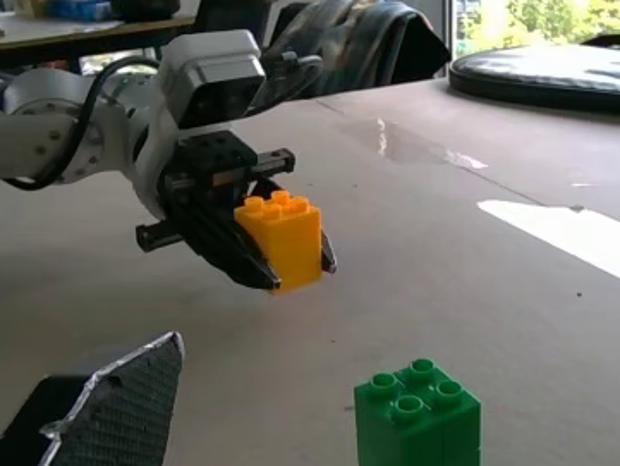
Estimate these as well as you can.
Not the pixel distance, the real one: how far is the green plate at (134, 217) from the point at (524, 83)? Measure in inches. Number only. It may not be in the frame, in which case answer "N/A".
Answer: N/A
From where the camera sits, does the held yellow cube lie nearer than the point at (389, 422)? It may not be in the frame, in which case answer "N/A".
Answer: no
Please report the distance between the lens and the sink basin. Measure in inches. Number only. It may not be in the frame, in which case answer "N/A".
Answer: N/A
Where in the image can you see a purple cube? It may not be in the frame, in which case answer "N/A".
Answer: N/A
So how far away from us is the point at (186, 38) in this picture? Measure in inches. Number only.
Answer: 13.9
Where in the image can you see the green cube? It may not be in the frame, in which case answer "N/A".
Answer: (416, 435)
